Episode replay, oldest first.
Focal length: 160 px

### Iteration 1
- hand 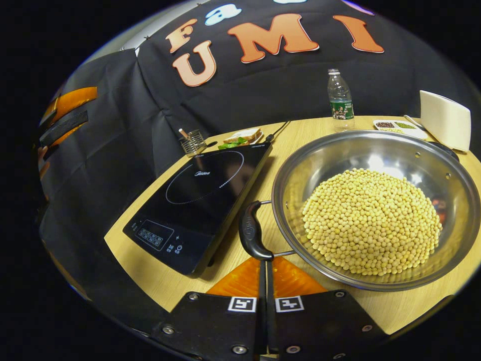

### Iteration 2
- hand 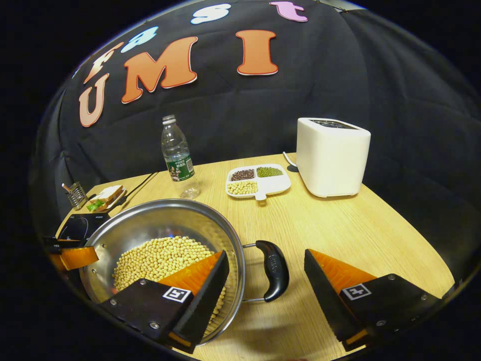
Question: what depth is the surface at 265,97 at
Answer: 21.0 in

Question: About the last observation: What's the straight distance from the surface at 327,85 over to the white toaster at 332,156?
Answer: 20.3 in

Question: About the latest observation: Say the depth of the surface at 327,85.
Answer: 19.1 in

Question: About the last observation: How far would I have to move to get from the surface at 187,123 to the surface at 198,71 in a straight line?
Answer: 9.7 in

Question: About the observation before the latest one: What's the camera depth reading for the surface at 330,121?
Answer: 19.6 in

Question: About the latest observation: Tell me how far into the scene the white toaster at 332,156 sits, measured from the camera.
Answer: 9.3 in

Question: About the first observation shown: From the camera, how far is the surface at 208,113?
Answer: 31.6 in

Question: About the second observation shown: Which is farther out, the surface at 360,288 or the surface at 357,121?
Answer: The surface at 357,121

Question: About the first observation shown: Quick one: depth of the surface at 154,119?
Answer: 33.5 in

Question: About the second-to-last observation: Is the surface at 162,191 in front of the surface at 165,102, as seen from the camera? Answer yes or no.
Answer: Yes

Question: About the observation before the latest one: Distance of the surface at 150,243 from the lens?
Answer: 8.5 in

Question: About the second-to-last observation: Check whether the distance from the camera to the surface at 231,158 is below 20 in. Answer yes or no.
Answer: Yes

